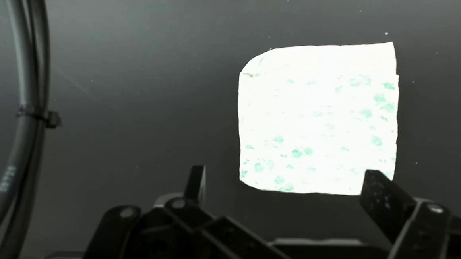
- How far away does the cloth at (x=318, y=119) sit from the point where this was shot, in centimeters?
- 34.9 cm
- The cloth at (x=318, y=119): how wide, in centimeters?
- 18.2 cm
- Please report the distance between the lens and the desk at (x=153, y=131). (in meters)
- 0.395 m
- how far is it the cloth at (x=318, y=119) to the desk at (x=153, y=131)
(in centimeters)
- 21.4 cm
